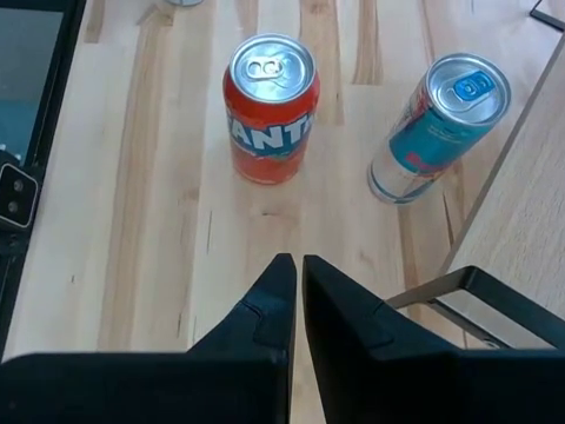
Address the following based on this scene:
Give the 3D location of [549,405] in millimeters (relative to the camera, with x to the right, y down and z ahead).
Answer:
(25, 18, 36)

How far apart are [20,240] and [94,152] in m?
0.098

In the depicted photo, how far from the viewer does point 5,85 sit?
133.9 cm

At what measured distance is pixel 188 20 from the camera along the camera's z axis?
1.322ft

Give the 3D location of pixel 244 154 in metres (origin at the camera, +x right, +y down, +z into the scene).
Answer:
(-0.030, -0.045, 0.297)

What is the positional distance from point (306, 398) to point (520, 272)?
0.183 metres

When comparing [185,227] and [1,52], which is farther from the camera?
[1,52]

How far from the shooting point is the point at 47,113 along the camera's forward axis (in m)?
0.355

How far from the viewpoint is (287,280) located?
87 mm

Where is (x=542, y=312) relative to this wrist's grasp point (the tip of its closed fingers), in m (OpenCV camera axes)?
(0.089, 0.019, 0.033)

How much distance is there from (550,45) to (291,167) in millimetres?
335

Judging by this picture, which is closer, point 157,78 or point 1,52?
point 157,78

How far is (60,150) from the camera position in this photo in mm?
347

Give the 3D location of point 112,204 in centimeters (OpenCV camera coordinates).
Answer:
(-15.0, -0.7, 33.3)

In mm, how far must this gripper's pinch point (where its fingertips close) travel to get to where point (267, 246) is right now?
221

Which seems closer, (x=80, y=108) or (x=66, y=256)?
(x=66, y=256)

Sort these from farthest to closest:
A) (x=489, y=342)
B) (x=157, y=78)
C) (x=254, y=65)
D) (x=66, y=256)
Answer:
(x=157, y=78) > (x=66, y=256) > (x=254, y=65) > (x=489, y=342)

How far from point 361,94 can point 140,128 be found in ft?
0.720

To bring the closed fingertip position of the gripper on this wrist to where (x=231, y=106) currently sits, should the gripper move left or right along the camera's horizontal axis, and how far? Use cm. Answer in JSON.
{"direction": "left", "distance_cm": 4.1}

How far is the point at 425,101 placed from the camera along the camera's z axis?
0.233m

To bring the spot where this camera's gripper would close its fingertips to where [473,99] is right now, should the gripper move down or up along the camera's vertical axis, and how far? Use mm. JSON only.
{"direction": "up", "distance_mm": 85}

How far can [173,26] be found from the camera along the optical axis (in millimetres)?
400

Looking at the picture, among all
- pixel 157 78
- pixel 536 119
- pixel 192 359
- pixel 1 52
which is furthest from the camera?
pixel 1 52

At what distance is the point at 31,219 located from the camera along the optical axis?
0.313 m

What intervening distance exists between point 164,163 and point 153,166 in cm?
1.0

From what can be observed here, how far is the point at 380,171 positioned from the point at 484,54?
209 mm

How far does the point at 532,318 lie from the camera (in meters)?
0.142
